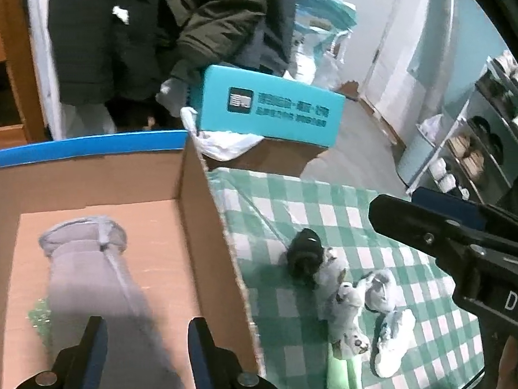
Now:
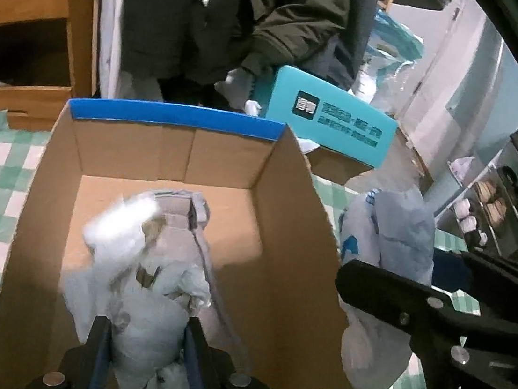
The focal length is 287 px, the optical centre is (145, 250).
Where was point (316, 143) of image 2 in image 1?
[258, 136]
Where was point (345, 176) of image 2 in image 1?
[301, 161]
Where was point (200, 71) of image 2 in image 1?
[134, 88]
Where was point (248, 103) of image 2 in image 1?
[183, 111]
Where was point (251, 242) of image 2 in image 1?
[179, 250]
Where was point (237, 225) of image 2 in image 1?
[165, 236]
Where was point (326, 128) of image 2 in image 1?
[267, 118]
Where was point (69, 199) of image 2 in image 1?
[8, 238]
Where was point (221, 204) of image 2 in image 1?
[149, 218]
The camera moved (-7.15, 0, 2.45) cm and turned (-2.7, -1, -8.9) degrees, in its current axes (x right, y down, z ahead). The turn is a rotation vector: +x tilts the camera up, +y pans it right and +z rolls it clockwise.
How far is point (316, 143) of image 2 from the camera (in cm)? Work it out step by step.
Match in image 1: (258, 136)
Lens distortion: too large to triangulate
Depth by eye ≈ 48.5 cm
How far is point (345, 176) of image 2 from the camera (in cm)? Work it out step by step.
Match in image 1: (301, 161)
Lens distortion: too large to triangulate
Depth by eye ≈ 58.3 cm
